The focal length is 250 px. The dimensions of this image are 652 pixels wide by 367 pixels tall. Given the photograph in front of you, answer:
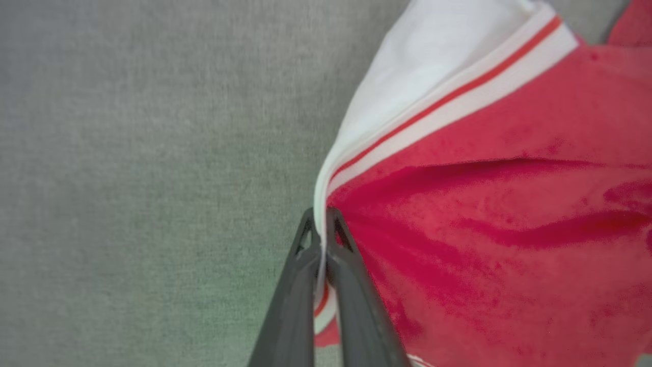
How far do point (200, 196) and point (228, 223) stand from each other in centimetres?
1.8

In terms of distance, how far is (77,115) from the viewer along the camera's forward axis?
0.110 m

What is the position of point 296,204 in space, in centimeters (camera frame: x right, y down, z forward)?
(-1.3, 1.4, 11.5)

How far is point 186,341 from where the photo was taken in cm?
11.5

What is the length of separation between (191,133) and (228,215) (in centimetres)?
4.1

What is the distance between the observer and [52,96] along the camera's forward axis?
109mm

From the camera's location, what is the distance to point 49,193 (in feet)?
0.356

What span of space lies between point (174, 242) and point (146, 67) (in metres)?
0.081

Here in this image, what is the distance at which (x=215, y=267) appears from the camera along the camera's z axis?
11.4 cm

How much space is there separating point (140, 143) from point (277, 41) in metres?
0.078

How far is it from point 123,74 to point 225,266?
10.0 cm

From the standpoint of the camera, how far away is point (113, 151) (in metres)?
0.110

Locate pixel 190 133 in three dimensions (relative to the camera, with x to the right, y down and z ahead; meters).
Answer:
(-0.060, -0.019, 0.112)

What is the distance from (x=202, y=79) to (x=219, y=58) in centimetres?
1.2

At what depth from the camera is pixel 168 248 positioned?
0.368 feet

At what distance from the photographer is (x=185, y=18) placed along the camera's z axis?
4.49 inches

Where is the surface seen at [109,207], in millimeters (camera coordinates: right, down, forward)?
(-97, 15, 110)

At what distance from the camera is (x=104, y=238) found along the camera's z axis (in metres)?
0.110
